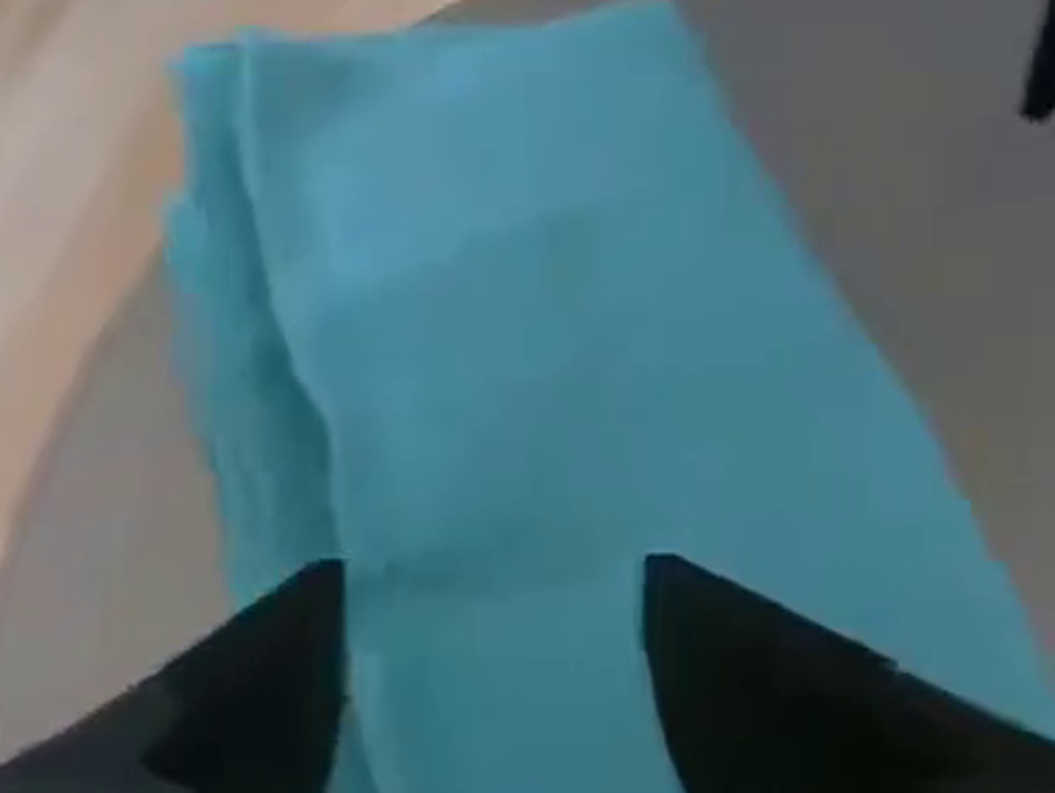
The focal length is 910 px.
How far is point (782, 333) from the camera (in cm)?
18.2
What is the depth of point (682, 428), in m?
0.17
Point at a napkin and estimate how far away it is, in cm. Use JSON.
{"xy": [576, 356], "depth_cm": 17.0}
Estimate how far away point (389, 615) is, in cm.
15.3
